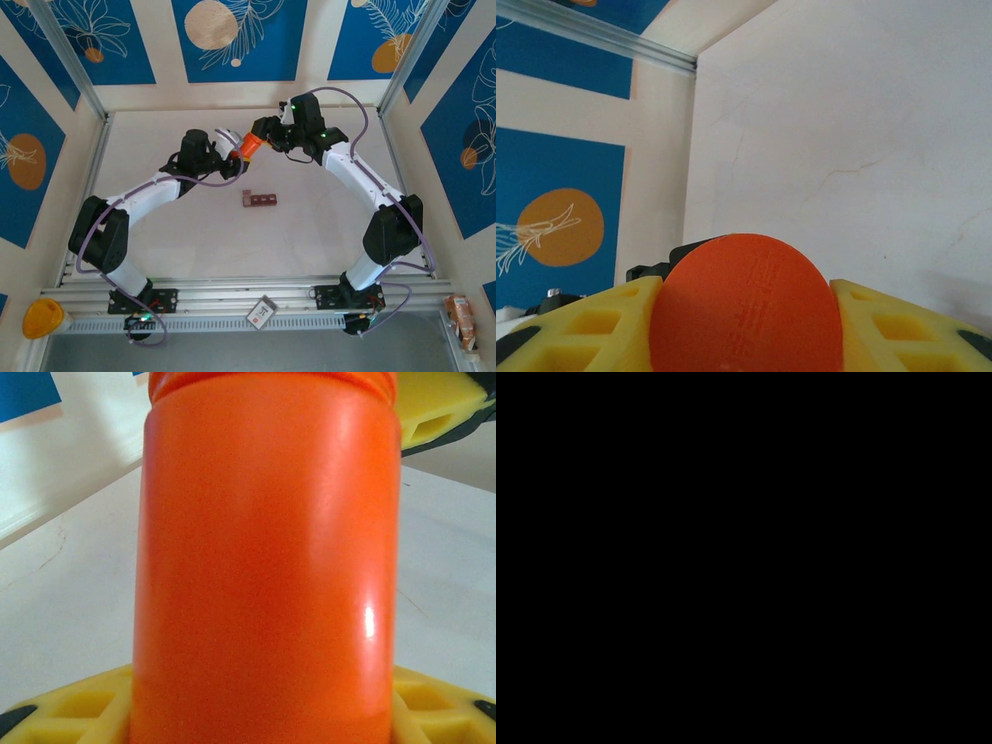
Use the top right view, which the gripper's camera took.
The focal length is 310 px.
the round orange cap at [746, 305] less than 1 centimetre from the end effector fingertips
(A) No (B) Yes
A
